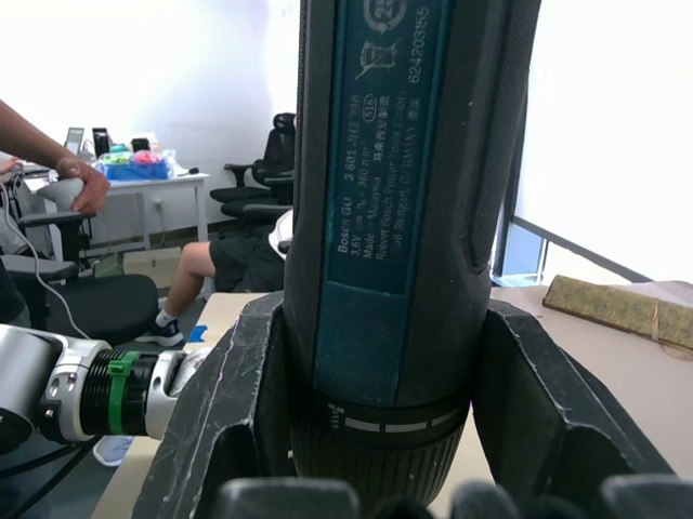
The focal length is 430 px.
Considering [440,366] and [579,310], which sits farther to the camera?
[579,310]

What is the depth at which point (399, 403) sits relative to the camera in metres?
0.071

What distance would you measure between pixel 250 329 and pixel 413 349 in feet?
0.090

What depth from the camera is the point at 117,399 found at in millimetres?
283

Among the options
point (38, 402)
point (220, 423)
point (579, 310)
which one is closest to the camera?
point (220, 423)

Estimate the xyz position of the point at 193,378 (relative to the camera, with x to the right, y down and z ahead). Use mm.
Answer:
(-24, 19, 65)

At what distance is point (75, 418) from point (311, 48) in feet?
1.055

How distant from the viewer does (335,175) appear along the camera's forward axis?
0.062m

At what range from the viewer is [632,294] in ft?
1.883

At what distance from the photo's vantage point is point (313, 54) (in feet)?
0.200

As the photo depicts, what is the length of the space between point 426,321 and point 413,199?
0.019 meters

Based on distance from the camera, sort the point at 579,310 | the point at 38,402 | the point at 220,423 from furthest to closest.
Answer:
the point at 579,310, the point at 38,402, the point at 220,423

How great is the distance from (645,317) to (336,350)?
62.0 cm

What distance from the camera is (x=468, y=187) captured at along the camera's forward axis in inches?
2.42

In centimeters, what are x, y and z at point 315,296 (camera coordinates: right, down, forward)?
(-0.5, 0.6, 6.8)

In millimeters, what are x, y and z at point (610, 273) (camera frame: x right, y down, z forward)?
(588, 36, 966)

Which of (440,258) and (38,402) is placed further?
(38,402)

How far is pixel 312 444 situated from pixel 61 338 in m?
0.317

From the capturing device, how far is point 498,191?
2.53 inches

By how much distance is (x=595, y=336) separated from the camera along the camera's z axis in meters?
0.547

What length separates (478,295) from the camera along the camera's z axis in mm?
69

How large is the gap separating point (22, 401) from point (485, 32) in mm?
345

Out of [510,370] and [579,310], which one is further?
[579,310]
